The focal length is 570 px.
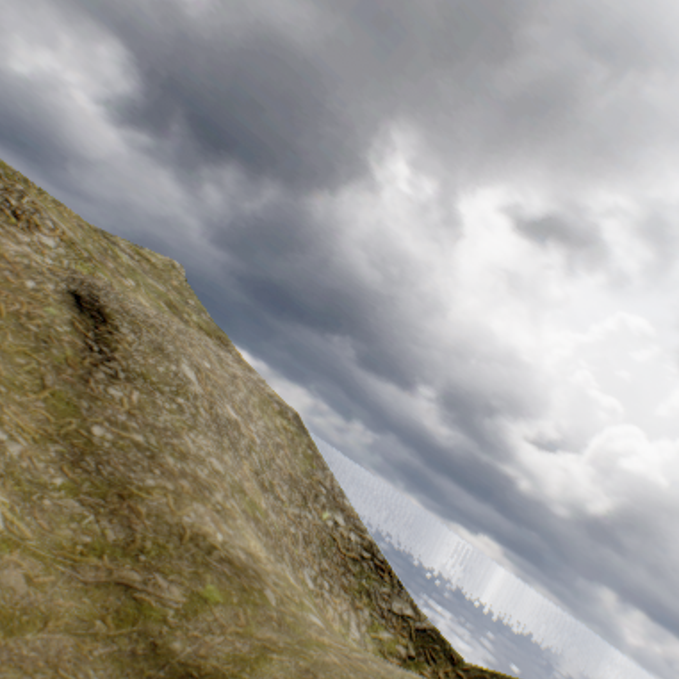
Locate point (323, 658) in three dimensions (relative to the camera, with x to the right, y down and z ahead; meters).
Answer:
(-0.39, 10.82, 20.68)

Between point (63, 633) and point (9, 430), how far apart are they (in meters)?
9.12

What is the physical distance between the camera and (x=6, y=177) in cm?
4525

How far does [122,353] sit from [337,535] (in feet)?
70.6

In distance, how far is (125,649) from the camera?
721 inches

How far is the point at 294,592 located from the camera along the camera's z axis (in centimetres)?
2637

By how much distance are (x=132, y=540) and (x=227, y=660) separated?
237 inches

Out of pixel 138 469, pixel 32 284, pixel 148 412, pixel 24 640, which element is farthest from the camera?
pixel 32 284

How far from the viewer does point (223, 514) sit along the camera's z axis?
2869 cm

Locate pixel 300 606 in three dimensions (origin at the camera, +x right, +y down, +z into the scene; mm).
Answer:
(-1452, 11118, 25353)

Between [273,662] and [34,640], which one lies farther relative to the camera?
[273,662]

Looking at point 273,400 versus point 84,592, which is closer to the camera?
point 84,592

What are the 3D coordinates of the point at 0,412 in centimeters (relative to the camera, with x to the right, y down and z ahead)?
(-1278, 266, 2389)

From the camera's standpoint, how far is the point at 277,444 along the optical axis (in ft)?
154

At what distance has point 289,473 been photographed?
45.3 meters

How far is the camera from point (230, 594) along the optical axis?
22.4 metres

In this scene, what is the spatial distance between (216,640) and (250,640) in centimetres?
118

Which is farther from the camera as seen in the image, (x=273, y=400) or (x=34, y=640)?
(x=273, y=400)

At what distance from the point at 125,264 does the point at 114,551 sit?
39.4 meters

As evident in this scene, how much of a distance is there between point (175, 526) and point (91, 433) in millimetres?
5900

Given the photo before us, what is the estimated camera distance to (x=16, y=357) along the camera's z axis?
28.4m

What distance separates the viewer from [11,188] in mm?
43880

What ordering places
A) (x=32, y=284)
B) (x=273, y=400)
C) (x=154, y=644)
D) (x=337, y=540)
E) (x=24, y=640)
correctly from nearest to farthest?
(x=24, y=640)
(x=154, y=644)
(x=32, y=284)
(x=337, y=540)
(x=273, y=400)
